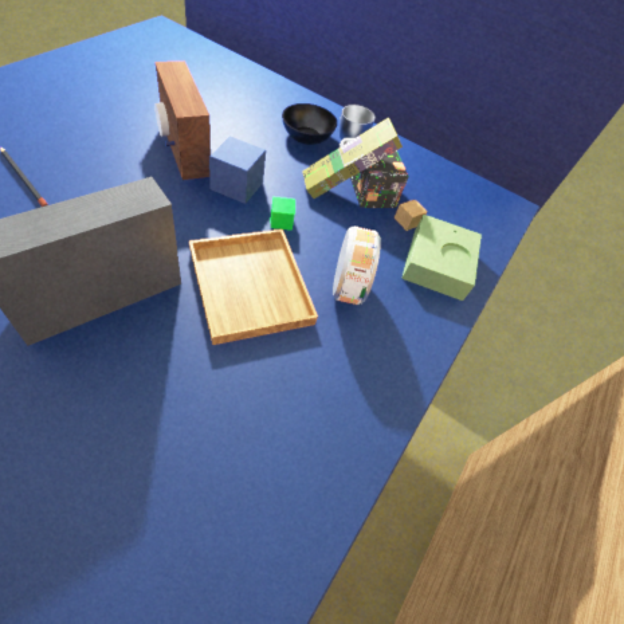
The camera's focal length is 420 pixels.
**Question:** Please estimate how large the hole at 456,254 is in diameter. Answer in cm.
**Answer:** 4

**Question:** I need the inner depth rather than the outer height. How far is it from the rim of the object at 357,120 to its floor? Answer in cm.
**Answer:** 4

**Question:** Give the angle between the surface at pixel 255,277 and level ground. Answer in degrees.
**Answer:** 0

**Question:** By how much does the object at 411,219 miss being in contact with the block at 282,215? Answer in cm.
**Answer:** 15

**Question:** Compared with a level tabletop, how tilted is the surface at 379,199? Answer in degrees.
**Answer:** 90

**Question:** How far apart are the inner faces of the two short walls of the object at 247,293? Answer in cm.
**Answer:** 13

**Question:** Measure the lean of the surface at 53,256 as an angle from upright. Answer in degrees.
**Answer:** 0

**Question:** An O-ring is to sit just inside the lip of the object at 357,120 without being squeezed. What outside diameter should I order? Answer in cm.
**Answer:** 5

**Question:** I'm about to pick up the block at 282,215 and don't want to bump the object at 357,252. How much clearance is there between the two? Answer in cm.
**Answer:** 8

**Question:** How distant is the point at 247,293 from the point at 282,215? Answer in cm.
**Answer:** 12

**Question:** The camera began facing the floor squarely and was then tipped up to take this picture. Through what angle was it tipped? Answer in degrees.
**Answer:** 36

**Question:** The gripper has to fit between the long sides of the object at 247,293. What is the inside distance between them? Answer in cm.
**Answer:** 11

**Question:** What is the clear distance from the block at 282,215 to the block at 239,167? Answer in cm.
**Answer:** 4

